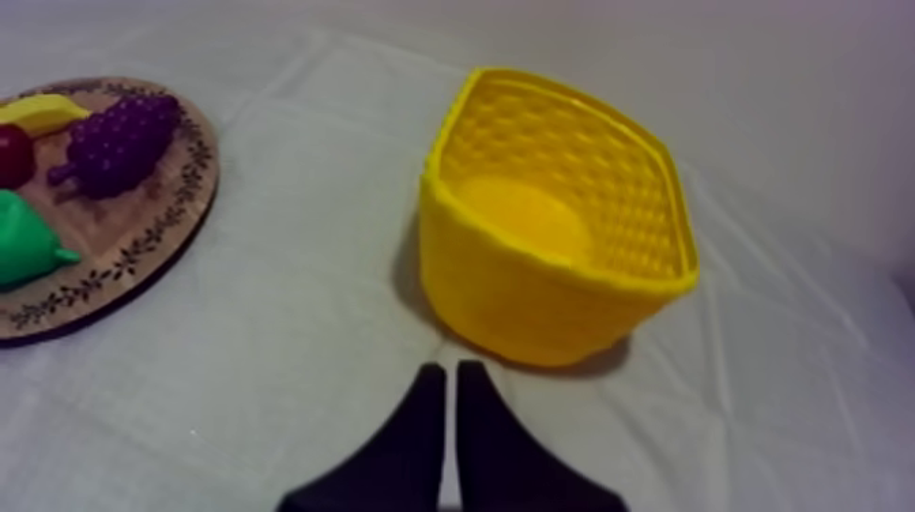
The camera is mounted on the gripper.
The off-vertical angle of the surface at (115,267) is 82 deg.
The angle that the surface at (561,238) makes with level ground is 1 deg.
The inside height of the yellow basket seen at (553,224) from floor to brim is 10.6 cm.
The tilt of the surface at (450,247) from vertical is 10 deg.
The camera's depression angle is 45 deg.
